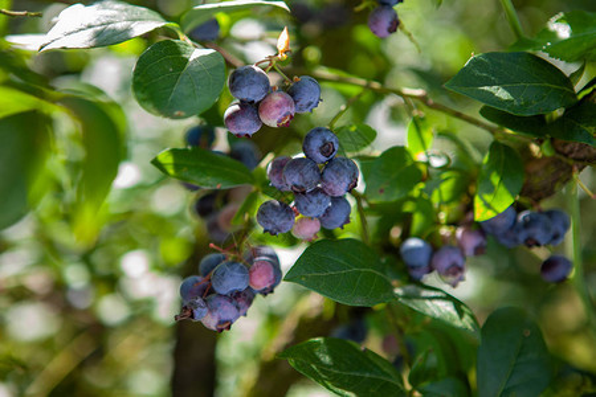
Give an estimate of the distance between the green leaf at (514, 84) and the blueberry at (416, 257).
7.4 centimeters
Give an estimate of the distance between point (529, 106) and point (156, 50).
11.4 centimeters
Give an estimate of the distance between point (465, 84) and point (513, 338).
10.4 centimeters
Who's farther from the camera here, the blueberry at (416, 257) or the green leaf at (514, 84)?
the blueberry
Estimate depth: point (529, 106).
25.6 centimeters
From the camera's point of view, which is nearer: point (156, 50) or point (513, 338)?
point (156, 50)
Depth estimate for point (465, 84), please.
24.8 centimeters
